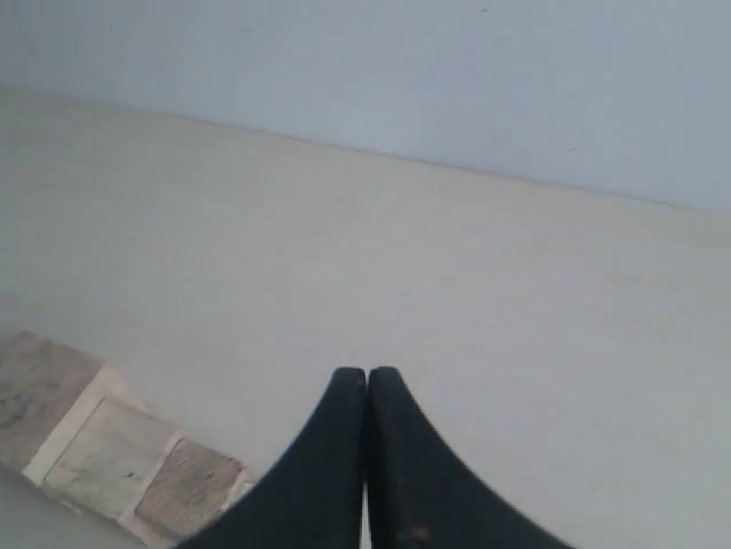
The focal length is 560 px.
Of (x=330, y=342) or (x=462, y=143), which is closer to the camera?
(x=330, y=342)

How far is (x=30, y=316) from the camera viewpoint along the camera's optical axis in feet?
1.67

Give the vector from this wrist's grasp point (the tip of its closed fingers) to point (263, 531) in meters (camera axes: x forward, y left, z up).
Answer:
(-0.057, 0.011, 0.001)

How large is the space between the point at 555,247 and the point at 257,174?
314 mm

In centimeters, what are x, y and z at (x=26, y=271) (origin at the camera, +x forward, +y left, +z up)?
(54.6, 32.4, -1.9)

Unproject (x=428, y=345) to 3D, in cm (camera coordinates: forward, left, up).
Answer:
(45.1, -5.2, -7.5)

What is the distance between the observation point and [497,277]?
0.49 m

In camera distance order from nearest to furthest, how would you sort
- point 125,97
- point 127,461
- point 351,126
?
point 127,461 < point 351,126 < point 125,97

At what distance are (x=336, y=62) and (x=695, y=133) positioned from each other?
309 millimetres

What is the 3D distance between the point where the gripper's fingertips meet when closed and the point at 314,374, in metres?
0.33

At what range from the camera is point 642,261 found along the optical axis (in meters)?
0.49

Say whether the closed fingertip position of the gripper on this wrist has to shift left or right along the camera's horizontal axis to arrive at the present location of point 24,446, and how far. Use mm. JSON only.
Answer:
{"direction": "left", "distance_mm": 193}

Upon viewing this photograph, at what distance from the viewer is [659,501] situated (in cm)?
36.2

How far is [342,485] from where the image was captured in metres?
0.07

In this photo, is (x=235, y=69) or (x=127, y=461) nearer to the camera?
(x=127, y=461)

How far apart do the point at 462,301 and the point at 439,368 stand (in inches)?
2.66

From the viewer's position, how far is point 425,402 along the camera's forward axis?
420 mm

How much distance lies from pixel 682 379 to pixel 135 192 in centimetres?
53.7

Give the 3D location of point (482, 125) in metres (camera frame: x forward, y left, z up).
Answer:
(0.513, -0.108, 0.115)

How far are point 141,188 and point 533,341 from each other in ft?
1.42

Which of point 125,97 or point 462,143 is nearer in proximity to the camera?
point 462,143

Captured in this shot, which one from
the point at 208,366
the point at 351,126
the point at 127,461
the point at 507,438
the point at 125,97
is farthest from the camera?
the point at 125,97

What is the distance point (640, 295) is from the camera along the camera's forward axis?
46.4cm

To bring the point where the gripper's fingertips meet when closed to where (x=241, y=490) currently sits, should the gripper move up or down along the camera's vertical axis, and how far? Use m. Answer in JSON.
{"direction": "down", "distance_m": 0.114}

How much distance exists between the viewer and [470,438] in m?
0.40

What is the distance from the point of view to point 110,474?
0.34 meters

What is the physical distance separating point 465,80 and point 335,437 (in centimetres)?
44.4
